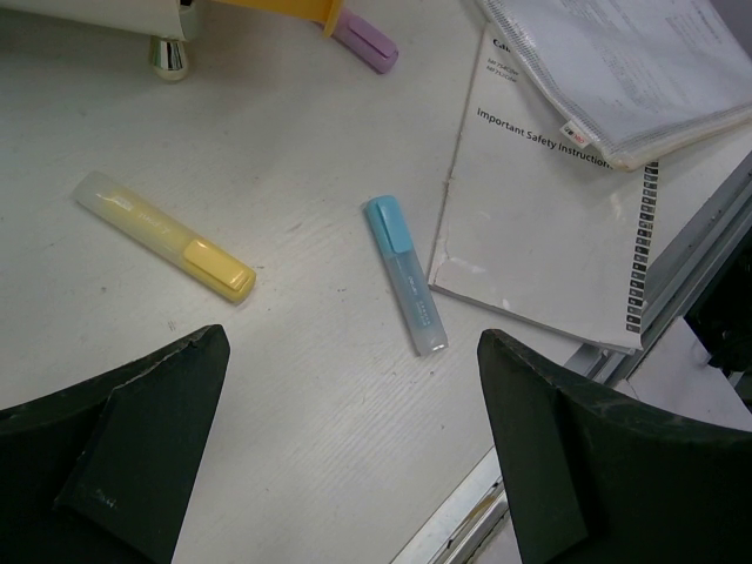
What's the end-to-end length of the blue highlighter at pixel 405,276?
The length of the blue highlighter at pixel 405,276 is about 11.5 centimeters.

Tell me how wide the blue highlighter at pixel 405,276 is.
From the image, the width of the blue highlighter at pixel 405,276 is estimated at 2.3 centimeters.

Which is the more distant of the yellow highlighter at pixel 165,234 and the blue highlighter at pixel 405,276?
Out of the yellow highlighter at pixel 165,234 and the blue highlighter at pixel 405,276, the one further from the camera is the blue highlighter.

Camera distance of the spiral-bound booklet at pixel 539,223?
From the viewpoint of this photo, the spiral-bound booklet at pixel 539,223 is 37.5 centimeters away.

